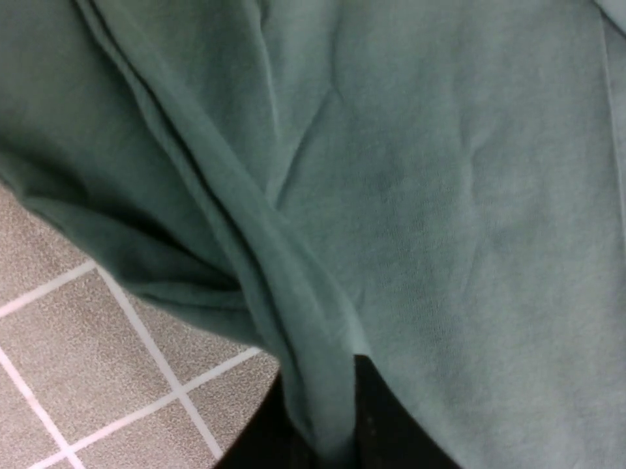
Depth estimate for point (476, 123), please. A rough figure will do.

Approximately 0.18 metres.

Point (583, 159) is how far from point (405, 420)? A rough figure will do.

Best guess: 0.13 metres.

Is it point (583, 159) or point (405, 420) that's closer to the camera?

It's point (405, 420).

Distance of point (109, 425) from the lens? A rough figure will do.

It's 0.18 metres away.

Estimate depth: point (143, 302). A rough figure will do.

Close to 0.18 metres.

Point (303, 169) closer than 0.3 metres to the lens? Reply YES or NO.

YES

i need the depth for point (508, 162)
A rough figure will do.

I'd estimate 0.18 metres.

